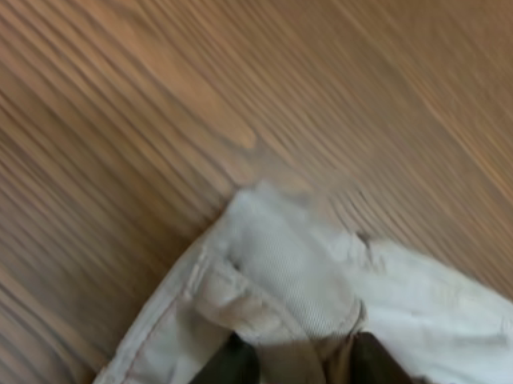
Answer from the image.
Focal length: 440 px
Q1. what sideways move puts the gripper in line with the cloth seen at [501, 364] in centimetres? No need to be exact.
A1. I'd say 11 cm to the right.

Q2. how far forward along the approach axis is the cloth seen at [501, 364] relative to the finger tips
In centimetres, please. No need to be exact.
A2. About 10 cm.

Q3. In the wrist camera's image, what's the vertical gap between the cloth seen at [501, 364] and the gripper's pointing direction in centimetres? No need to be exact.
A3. Target offset 12 cm down.

